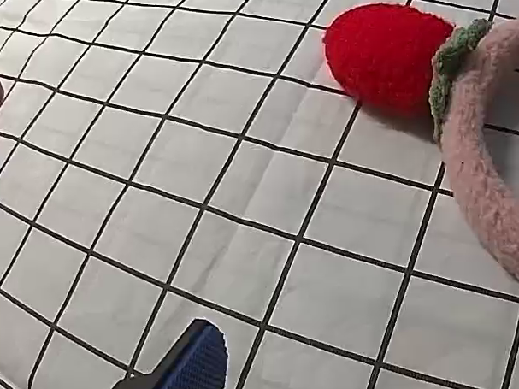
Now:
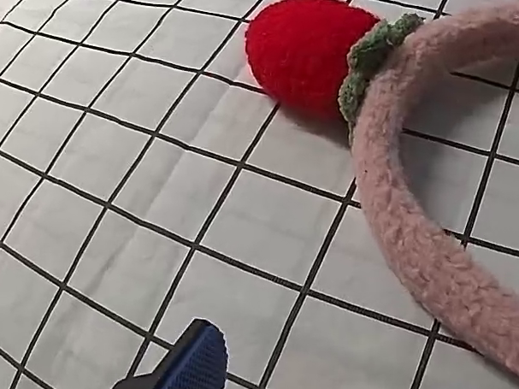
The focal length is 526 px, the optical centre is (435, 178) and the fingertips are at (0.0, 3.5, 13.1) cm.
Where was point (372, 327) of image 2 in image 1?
[473, 299]
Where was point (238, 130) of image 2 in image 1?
[325, 130]
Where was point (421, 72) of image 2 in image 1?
[496, 72]
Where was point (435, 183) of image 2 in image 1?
[511, 170]
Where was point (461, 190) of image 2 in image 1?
out of view
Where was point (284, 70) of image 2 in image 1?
[371, 74]
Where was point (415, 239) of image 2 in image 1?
[512, 220]
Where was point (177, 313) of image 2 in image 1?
[288, 302]
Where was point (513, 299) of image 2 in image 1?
out of view
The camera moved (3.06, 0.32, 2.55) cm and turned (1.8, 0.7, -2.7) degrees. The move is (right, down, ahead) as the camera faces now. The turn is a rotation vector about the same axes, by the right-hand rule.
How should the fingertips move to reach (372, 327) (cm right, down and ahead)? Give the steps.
In image 1: (473, 299)
Lens distortion: small
Corrected for the turn = (473, 299) rotated by (-1.8, -0.7, 2.7) degrees = (461, 318)
Disparity in x = 461 - 372 = 89 px
Pixels from centre = 461 - 435 = 26 px
Depth = (focal length * move right - pixels from centre * move ahead) / disparity = (526 * 3.06 - 26 * 2.55) / 89 = (1609.56 - 66.3) / 89 = 1543.26 / 89 = 17.3 cm
Right of the camera: about -2.2 cm
Down from the camera: about 5.1 cm
From the fingertips = (right, down, depth) - fingertips = (-2.2, 5.1, 17.3) - (0.0, 3.5, 13.1) = (-2.2, 1.6, 4.2) cm
Between the fingers? no
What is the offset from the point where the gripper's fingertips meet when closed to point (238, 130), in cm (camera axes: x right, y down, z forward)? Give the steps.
In image 1: (325, 130)
Lens distortion: too large to triangulate
Estimated depth: about 21.1 cm
Right of the camera: about -8.3 cm
Down from the camera: about -2.1 cm
From the fingertips = (right, down, depth) - fingertips = (-8.3, -2.1, 21.1) - (0.0, 3.5, 13.1) = (-8.3, -5.6, 8.0) cm
Between the fingers? no
